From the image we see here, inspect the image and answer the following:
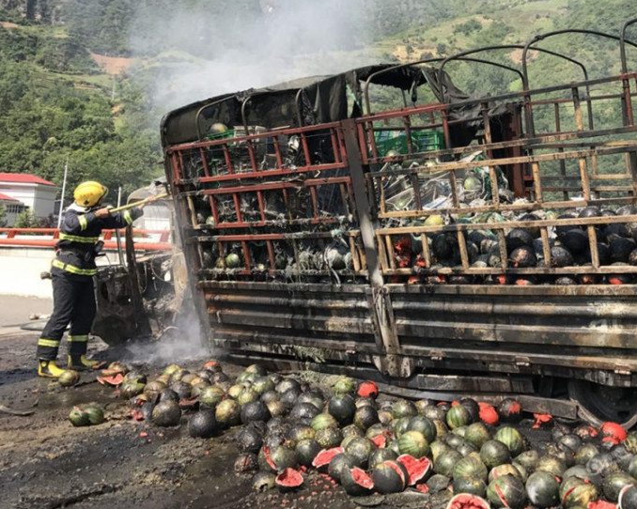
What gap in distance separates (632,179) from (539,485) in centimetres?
240

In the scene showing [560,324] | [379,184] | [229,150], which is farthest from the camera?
[229,150]

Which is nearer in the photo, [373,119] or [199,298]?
[373,119]

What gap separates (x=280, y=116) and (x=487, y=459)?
4293 mm

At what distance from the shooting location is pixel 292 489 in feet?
14.1

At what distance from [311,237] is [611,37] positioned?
3229mm

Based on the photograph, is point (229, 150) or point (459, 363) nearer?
point (459, 363)

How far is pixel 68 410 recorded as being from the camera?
646 centimetres

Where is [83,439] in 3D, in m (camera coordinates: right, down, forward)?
(-2.28, 1.79, 5.60)

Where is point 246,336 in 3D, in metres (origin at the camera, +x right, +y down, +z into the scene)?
(-0.85, 0.97, 6.87)

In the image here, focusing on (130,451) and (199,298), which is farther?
(199,298)

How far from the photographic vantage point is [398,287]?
5.44 meters

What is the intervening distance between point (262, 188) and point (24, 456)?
135 inches

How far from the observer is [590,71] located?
60.7 meters

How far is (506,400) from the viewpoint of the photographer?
5098 mm

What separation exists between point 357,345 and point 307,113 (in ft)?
8.44

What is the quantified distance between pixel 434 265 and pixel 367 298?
30.8 inches

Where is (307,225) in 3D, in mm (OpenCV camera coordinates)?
(-113, -300, 6051)

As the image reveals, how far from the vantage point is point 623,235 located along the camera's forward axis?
15.1 ft

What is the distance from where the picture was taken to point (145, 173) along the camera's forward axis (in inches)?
2285

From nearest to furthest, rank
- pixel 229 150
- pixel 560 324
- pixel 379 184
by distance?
pixel 560 324
pixel 379 184
pixel 229 150

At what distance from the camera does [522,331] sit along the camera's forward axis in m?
4.80

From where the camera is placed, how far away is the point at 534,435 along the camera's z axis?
4879 millimetres
